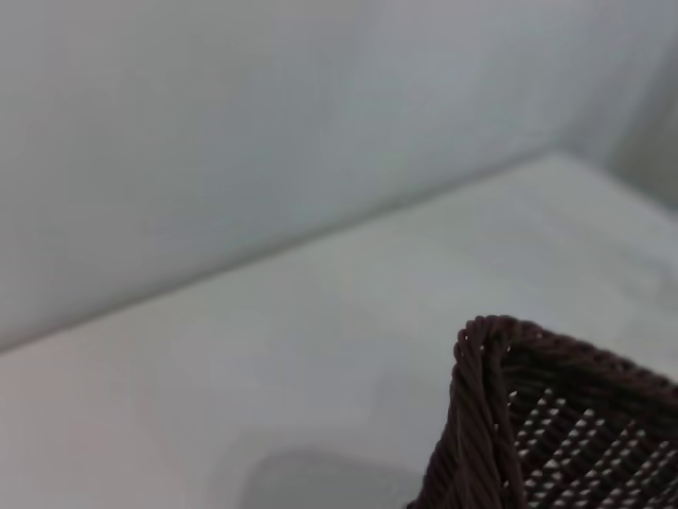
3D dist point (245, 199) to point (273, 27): 121 mm
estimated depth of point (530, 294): 557 mm
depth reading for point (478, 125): 634 mm
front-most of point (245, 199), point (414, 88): Point (245, 199)
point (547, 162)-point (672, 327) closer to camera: Point (672, 327)
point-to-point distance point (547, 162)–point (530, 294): 321 mm
